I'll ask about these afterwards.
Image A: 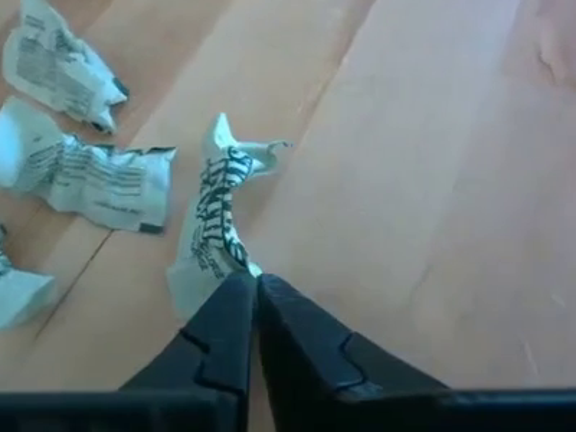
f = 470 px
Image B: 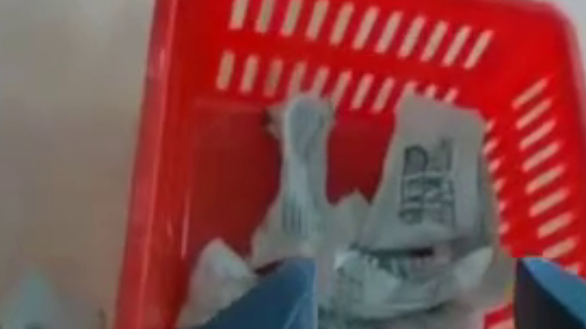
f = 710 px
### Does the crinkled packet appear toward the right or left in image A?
left

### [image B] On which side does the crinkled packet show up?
right

